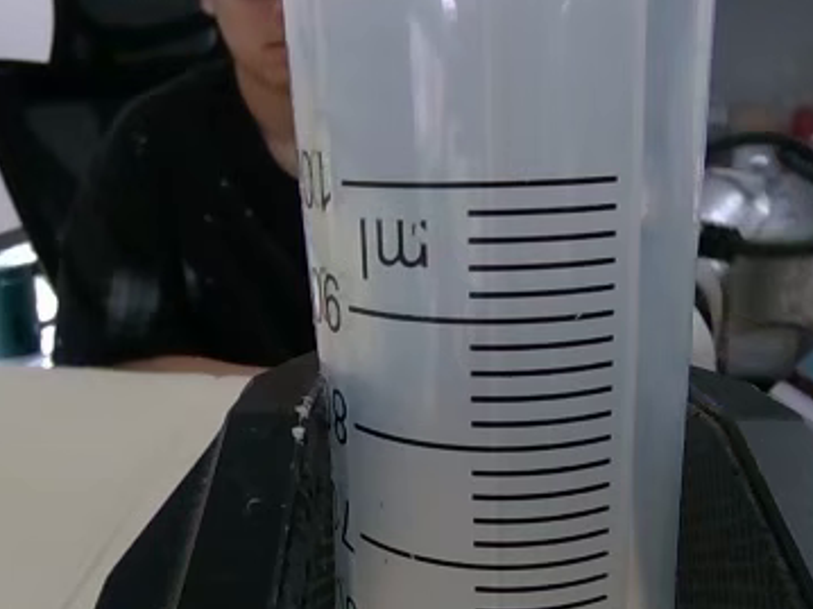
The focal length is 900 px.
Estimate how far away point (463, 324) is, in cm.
7.3
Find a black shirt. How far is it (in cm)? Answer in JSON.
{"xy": [184, 256], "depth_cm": 90.7}
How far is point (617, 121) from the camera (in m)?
0.070
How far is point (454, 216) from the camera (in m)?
0.071
